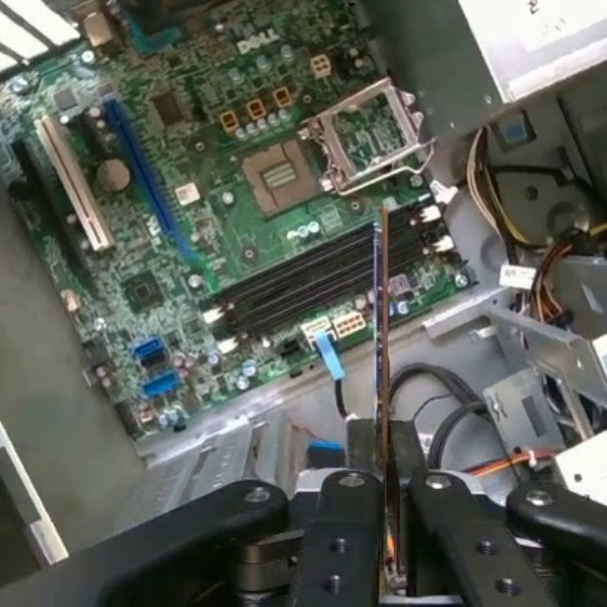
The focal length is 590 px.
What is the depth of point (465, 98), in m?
0.281
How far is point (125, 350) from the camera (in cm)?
37.7
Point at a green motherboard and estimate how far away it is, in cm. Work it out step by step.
Location: (224, 255)
Edges: (156, 47), (299, 371)
Apparent size = √((299 − 156)² + (371 − 47)²) = 354 px
Real size ≈ 22.8 cm
Depth = focal length × real size ÷ apparent size = 590 × 22.8 ÷ 354 = 38.0 cm
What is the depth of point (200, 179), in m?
0.376
